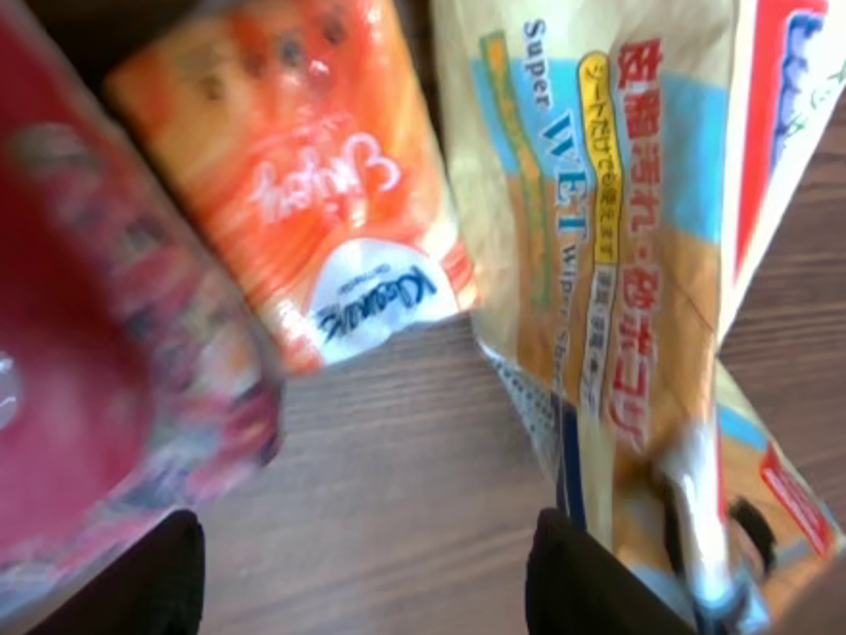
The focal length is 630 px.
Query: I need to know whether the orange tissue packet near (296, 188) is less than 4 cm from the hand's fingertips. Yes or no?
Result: no
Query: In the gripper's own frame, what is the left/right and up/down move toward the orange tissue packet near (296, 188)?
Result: left: 1.1 cm, up: 4.3 cm
